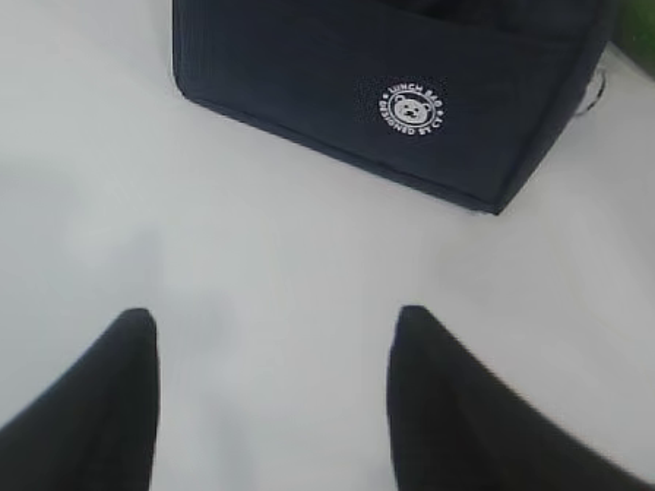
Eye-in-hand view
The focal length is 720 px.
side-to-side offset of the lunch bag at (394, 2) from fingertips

right by 0.060 m

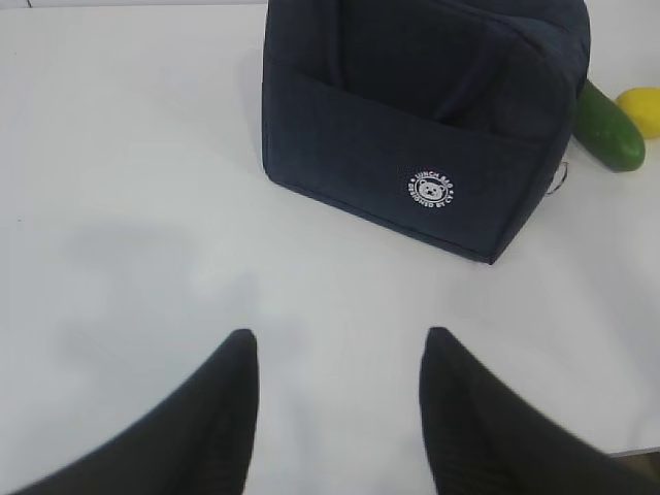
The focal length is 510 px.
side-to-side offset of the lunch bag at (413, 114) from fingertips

right by 0.052 m

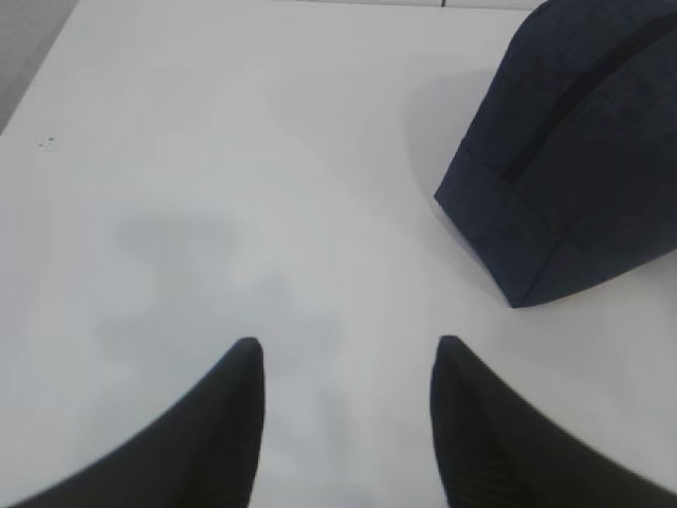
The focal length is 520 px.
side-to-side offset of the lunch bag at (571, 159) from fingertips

right by 0.125 m

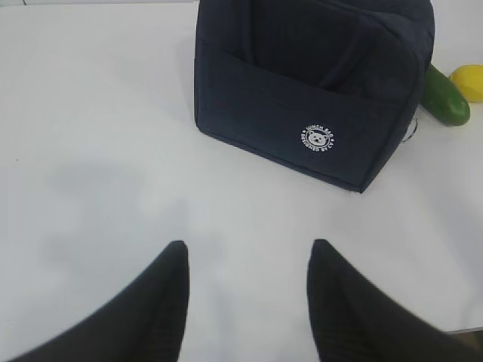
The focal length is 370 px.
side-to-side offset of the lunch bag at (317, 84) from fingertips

right by 0.066 m

